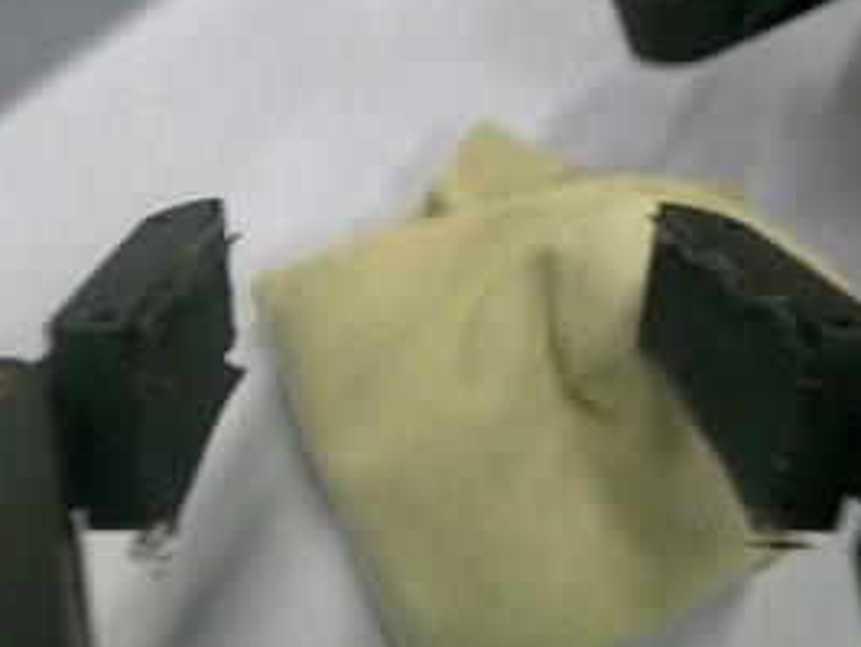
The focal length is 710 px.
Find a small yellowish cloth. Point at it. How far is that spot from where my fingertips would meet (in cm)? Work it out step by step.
Where the fingertips would meet: pixel (424, 239), depth ≈ 10.8 cm
Small yellowish cloth: pixel (524, 479), depth ≈ 11.6 cm
Ahead = object depth - fingertip depth = 11.6 - 10.8 = 0.8 cm
Right of the fingertips ≈ 1.7 cm
Down from the fingertips ≈ 3.9 cm
Total distance = sqrt(ahead^2 + right^2 + down^2) = sqrt(0.8^2 + 1.7^2 + 3.9^2) = 4.3 cm
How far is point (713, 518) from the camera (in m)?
0.111
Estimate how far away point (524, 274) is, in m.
0.142
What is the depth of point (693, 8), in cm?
12.6
